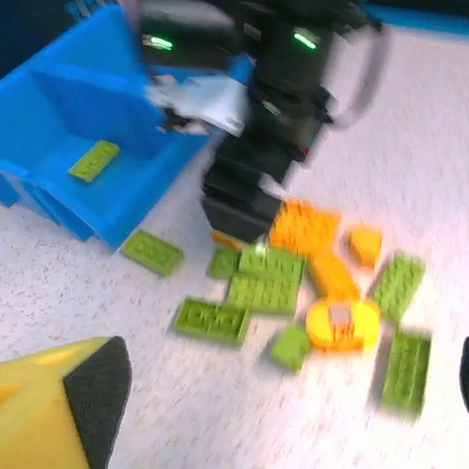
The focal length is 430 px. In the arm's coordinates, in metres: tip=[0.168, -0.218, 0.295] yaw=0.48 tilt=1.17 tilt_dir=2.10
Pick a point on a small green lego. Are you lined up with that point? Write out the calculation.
Small green lego: pixel (146, 248)
Where the gripper would land if it went straight down: below the picture
Error right in the picture ~ -0.195 m
Error up in the picture ~ 0.223 m
Picture right, in the arm's axes = (cos(yaw), sin(yaw)) = (cos(0.48), sin(0.48)) = (0.887, 0.462)
Picture up, in the arm's axes = (-sin(yaw), cos(yaw)) = (-0.462, 0.887)
Move = error right * picture right + error up * picture up = -0.195 * (0.887, 0.462) + 0.223 * (-0.462, 0.887) = (-0.276, 0.108) m
New position = tip + move = (0.168, -0.218) + (-0.276, 0.108) = (-0.108, -0.110) m
Length of the move = sqrt((-0.276)**2 + 0.108**2) = 0.296 m
Lined up (within 0.02 m)? 0.296 >= 0.02, so no
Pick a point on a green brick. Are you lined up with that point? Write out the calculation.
Green brick: pixel (219, 322)
Where the gripper would land if it went straight down: below the picture
Error right in the picture ~ -0.102 m
Error up in the picture ~ 0.133 m
Picture right, in the arm's axes = (cos(yaw), sin(yaw)) = (cos(0.48), sin(0.48)) = (0.887, 0.462)
Picture up, in the arm's axes = (-sin(yaw), cos(yaw)) = (-0.462, 0.887)
Move = error right * picture right + error up * picture up = -0.102 * (0.887, 0.462) + 0.133 * (-0.462, 0.887) = (-0.152, 0.071) m
New position = tip + move = (0.168, -0.218) + (-0.152, 0.071) = (0.016, -0.147) m
Length of the move = sqrt((-0.152)**2 + 0.071**2) = 0.168 m
Lined up (within 0.02 m)? 0.168 >= 0.02, so no
